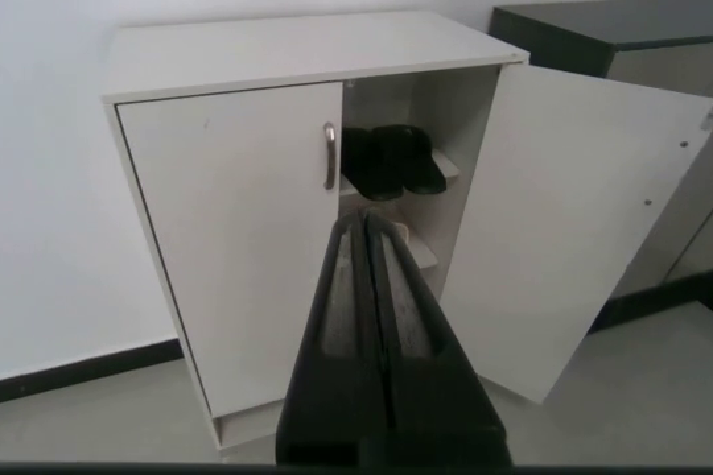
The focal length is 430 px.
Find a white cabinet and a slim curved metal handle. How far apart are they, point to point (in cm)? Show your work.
White cabinet: pixel (291, 53), depth ~ 47.3 cm
Slim curved metal handle: pixel (330, 156), depth ~ 48.2 cm
Gap across the image ~ 12.0 cm
Depth gap = 48.2 - 47.3 = 0.9 cm
Distance = sqrt(gap across the image**2 + depth gap**2) = sqrt(12.0**2 + 0.9**2) = 12.0 cm
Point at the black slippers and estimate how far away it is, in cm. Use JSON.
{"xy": [394, 158], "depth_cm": 66.5}
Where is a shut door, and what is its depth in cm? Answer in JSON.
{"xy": [231, 238], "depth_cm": 51.2}
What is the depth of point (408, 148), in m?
0.690
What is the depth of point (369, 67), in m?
0.438
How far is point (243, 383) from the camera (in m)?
0.709
